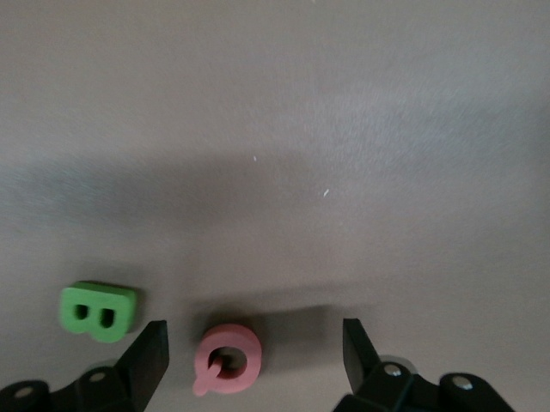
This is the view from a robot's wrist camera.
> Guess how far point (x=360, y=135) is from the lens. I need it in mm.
154
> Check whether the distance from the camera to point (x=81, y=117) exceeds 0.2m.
No
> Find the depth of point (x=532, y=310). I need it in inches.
6.6
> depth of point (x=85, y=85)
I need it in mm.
147
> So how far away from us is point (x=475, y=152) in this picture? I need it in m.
0.157
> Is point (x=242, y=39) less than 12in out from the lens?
Yes
